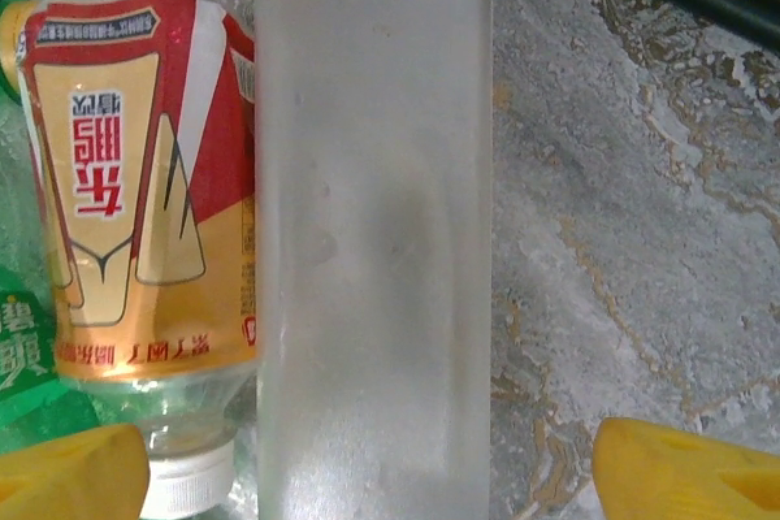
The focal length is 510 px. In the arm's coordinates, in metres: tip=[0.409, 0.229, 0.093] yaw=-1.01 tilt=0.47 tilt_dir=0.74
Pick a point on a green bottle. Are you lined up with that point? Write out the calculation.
Green bottle: at (9, 403)
Going straight down, the gripper lands at: (378, 416)
Gap right in the image ≈ -0.100 m
Gap up in the image ≈ -0.002 m
Image right, in the arm's axes = (cos(yaw), sin(yaw)) = (cos(-1.01), sin(-1.01)) = (0.532, -0.847)
Image up, in the arm's axes = (-sin(yaw), cos(yaw)) = (0.847, 0.532)
Move = gap right × image right + gap up × image up = -0.100 × (0.532, -0.847) + (-0.002) × (0.847, 0.532) = (-0.055, 0.084) m
Goal = tip + move = (0.409, 0.229) + (-0.055, 0.084) = (0.354, 0.313) m
Distance to move = √((-0.055)² + 0.084²) = 0.100 m
Lined up (within 0.02 m)? 0.100 ≥ 0.02, so no
